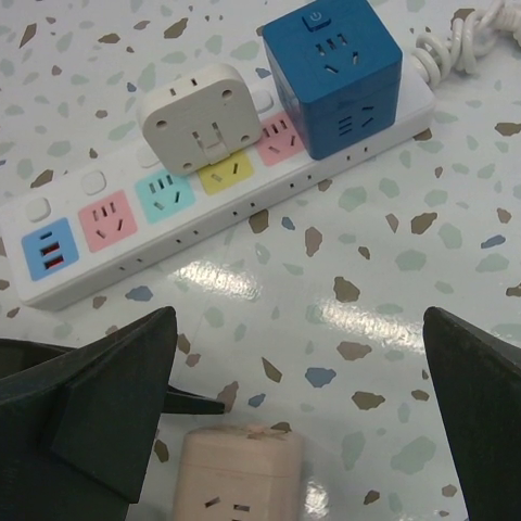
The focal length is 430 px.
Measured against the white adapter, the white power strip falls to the left in the image.
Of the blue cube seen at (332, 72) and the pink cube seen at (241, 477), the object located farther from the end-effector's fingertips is the blue cube.
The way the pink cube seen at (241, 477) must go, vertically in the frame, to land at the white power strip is up.
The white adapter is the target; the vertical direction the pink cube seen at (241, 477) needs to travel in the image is up.
